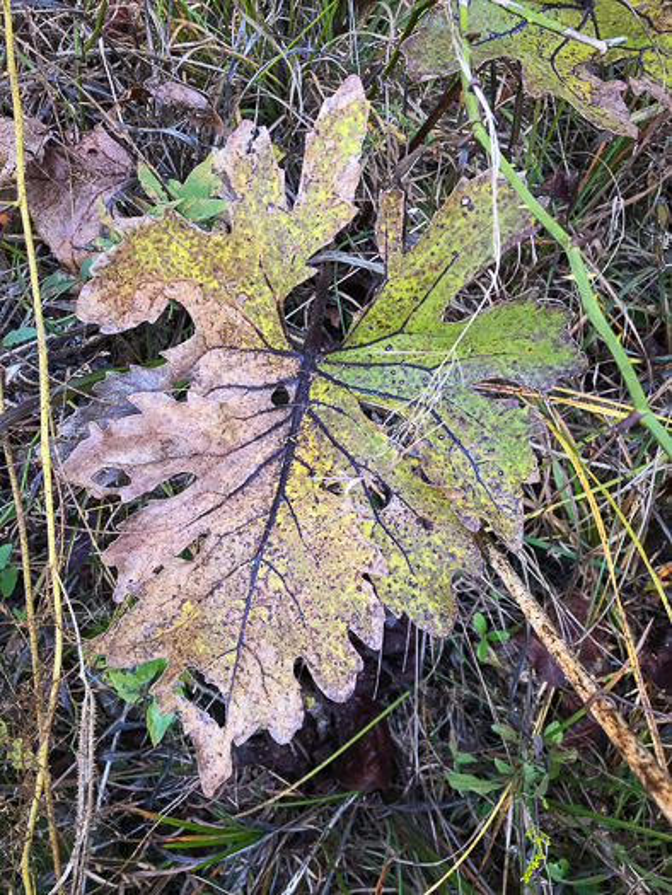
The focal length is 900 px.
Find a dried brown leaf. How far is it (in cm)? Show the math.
Position in the image: (75, 193)
Edge pixels: (53, 253), (101, 127)
Apparent size = √((101 − 53)² + (253 − 127)²) = 135 px
Physical size ≈ 5.5 cm
Depth = focal length × physical size / apparent size = 900 × 5.5 / 135 = 36.7 cm
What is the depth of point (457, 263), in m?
0.305
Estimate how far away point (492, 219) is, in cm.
29.9
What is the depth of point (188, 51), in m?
0.366
